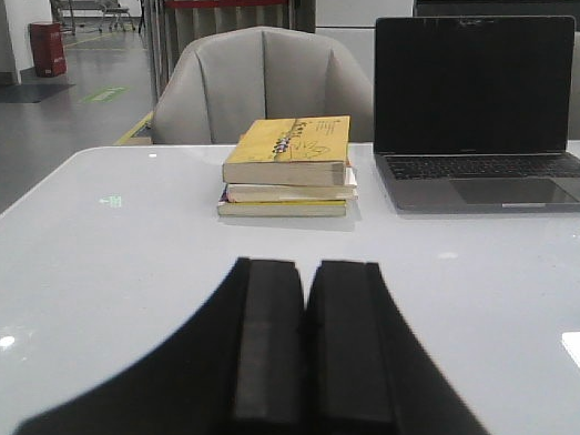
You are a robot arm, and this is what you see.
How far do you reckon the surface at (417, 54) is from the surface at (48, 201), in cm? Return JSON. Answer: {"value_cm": 55.2}
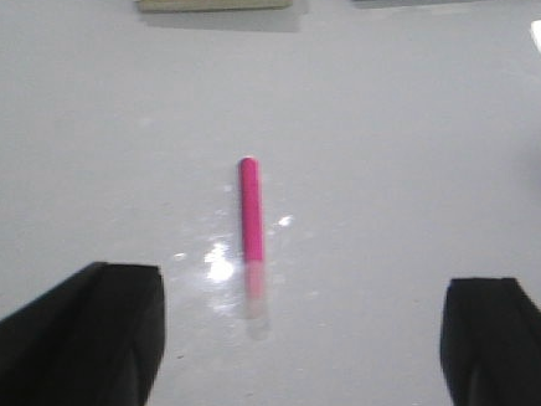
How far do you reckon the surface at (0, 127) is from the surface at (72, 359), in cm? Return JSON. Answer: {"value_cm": 48.7}
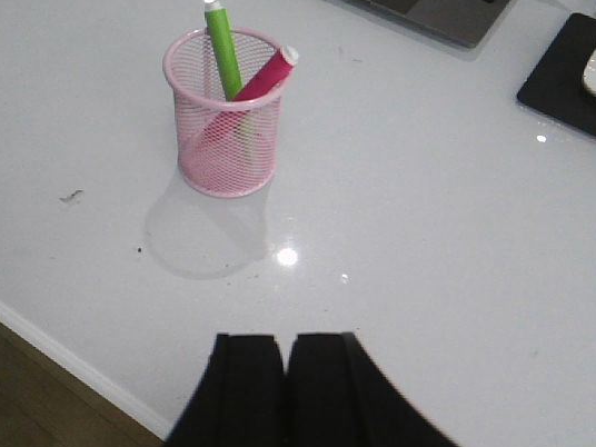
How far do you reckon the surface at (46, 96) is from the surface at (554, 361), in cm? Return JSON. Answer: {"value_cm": 46.3}
